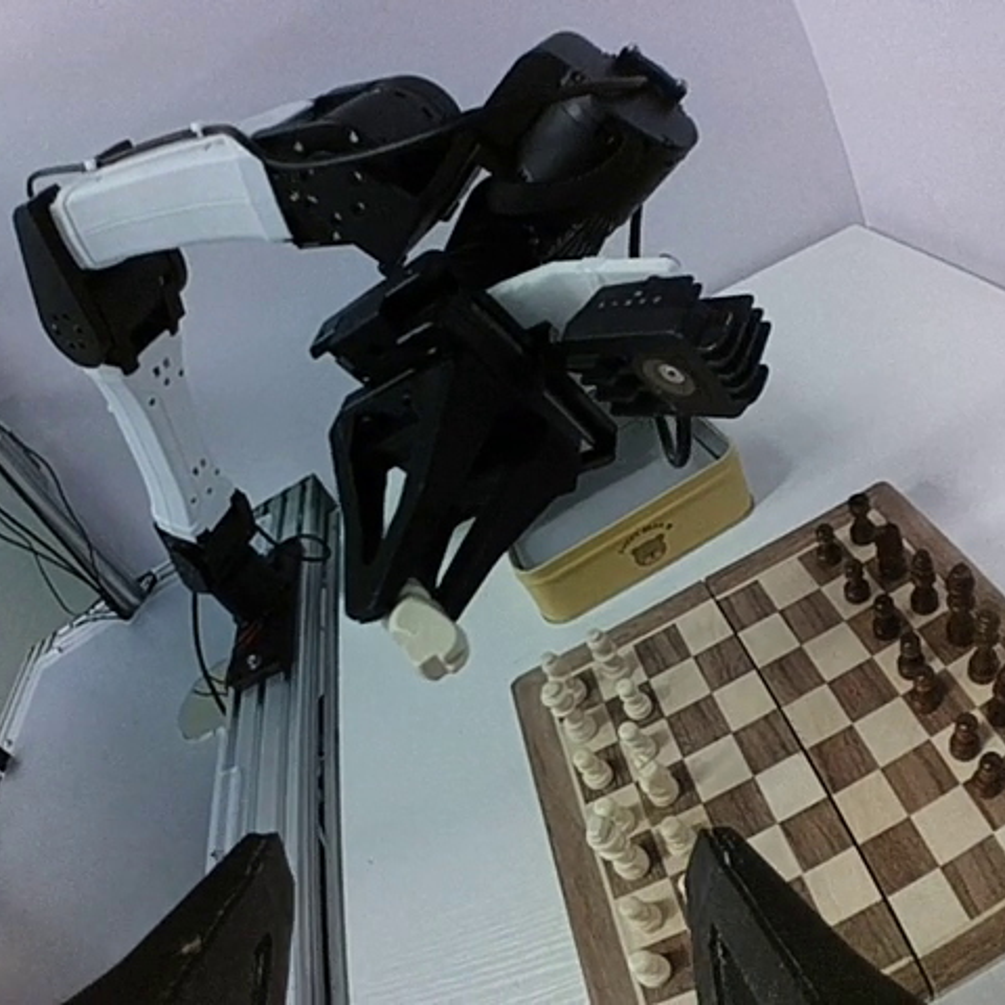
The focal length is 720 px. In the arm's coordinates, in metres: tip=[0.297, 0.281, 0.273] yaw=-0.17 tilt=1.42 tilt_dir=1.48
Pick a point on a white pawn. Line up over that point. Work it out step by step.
White pawn: at (650, 968)
Where the gripper would land: below the picture
Gap right in the picture ≈ -0.042 m
Gap up in the picture ≈ 0.055 m
Picture right, in the arm's axes = (cos(yaw), sin(yaw)) = (cos(-0.17), sin(-0.17)) = (0.986, -0.169)
Picture up, in the arm's axes = (-sin(yaw), cos(yaw)) = (0.169, 0.986)
Move = gap right * picture right + gap up * picture up = -0.042 * (0.986, -0.169) + 0.055 * (0.169, 0.986) = (-0.032, 0.061) m
Target = tip + move = (0.297, 0.281) + (-0.032, 0.061) = (0.265, 0.342) m
Length of the move = sqrt((-0.032)^2 + 0.061^2) = 0.069 m
Lined up before moving (within 0.02 m)? 0.069 >= 0.02, so no
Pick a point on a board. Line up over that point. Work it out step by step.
Board: at (794, 744)
Where the gripper would land: below the picture
Gap right in the picture ≈ 0.052 m
Gap up in the picture ≈ 0.152 m
Picture right, in the arm's axes = (cos(yaw), sin(yaw)) = (cos(-0.17), sin(-0.17)) = (0.986, -0.169)
Picture up, in the arm's axes = (-sin(yaw), cos(yaw)) = (0.169, 0.986)
Move = gap right * picture right + gap up * picture up = 0.052 * (0.986, -0.169) + 0.152 * (0.169, 0.986) = (0.077, 0.141) m
Target = tip + move = (0.297, 0.281) + (0.077, 0.141) = (0.374, 0.422) m
Length of the move = sqrt(0.077^2 + 0.141^2) = 0.161 m
Lined up before moving (within 0.02 m)? 0.161 >= 0.02, so no
